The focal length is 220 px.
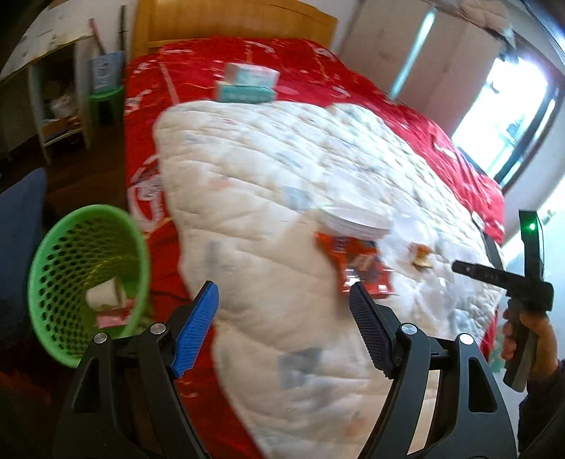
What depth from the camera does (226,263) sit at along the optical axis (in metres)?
0.200

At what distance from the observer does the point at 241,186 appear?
0.256 meters

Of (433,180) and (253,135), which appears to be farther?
(433,180)

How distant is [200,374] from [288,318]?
11.7cm

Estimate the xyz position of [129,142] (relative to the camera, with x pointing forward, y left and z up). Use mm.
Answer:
(408, 383, 211)

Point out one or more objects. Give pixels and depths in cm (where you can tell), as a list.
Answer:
- wrapper [357,261]: 20.3 cm
- green stool [106,102]
- shelf [60,106]
- green mesh basket [88,275]

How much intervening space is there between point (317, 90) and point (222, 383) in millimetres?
990

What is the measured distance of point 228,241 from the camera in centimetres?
21.3

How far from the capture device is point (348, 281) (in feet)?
0.607

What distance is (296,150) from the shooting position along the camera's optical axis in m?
0.374

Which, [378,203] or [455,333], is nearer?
[455,333]

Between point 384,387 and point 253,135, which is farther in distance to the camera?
point 253,135

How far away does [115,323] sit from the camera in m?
0.328

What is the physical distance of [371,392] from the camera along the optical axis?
0.159m

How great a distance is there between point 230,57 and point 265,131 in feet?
3.087

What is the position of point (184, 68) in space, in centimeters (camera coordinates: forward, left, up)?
(59.9, 37.8, 60.8)

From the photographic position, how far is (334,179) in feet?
1.152

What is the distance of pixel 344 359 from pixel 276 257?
120mm
